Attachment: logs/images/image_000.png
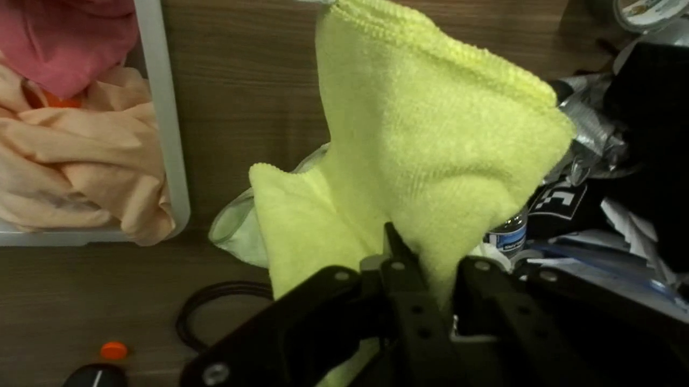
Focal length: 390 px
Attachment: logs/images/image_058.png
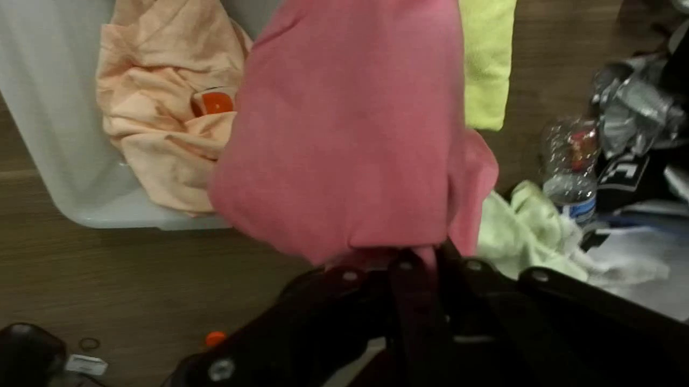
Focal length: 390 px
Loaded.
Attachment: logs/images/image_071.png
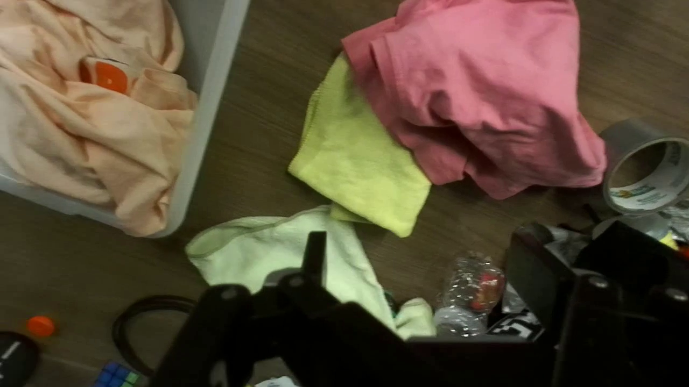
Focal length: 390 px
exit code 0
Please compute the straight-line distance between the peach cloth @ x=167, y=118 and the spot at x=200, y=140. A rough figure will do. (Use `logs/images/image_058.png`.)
around 5 centimeters
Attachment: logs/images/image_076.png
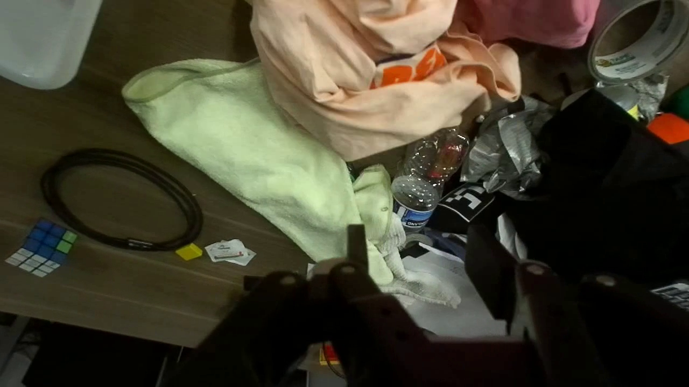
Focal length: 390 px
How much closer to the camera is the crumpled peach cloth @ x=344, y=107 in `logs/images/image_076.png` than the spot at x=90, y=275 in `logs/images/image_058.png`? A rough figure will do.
25 centimeters
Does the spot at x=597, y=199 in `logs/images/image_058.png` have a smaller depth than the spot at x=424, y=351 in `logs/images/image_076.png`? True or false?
false
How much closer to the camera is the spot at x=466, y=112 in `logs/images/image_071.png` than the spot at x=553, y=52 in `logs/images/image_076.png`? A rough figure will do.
11 centimeters
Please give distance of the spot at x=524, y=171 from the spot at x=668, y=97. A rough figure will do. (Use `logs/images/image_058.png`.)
around 18 centimeters
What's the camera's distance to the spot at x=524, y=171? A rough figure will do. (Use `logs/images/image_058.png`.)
around 57 centimeters
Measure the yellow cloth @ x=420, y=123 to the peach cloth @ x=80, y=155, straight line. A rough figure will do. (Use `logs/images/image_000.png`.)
around 30 centimeters
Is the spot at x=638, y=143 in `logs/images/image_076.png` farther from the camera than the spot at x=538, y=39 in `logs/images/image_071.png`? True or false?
true
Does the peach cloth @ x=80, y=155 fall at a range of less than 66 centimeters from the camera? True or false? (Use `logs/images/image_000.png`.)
true
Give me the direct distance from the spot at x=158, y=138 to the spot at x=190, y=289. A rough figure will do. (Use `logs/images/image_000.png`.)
around 31 centimeters
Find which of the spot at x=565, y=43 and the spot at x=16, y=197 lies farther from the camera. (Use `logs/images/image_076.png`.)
the spot at x=16, y=197
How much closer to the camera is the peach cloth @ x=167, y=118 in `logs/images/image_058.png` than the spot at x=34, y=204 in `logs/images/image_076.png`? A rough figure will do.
18 centimeters
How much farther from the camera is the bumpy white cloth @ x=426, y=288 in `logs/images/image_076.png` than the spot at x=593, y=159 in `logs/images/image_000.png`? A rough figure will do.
22 centimeters
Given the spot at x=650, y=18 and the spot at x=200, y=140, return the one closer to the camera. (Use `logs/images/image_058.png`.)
the spot at x=200, y=140
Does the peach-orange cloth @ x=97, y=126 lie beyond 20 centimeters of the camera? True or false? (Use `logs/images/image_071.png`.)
true
